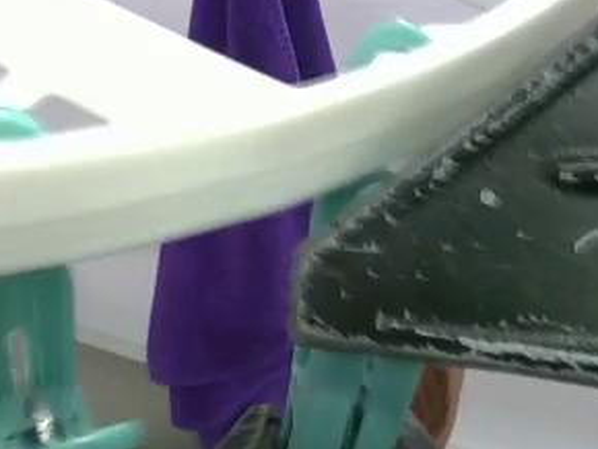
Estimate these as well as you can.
Need depth of the spot at [386, 246] from the camera. In millimeters, please. A rough figure will do. Tell me briefly. -> 96 mm or so.
Need depth of the spot at [574, 340] from the camera. In millimeters, please. A rough figure will do. Tell me briefly. -> 89 mm or so.
Need depth of the spot at [126, 101] from the camera. In millimeters, please. A rough figure will do. Tell me briefly. -> 100 mm or so.
Need depth of the spot at [244, 124] from the camera. In millimeters, please. A rough figure will do. Tell me briefly. -> 95 mm or so.
Need depth of the spot at [283, 171] from the camera. In millimeters, please. A rough figure will do. Tell me briefly. -> 99 mm or so.
Need depth of the spot at [574, 435] from the camera. In millimeters, please. A rough figure will do. Tell me briefly. -> 598 mm or so.
Quick one: depth of the spot at [248, 130] in millimeters? A rough figure will do. Answer in a sentence. -> I'd say 95 mm.
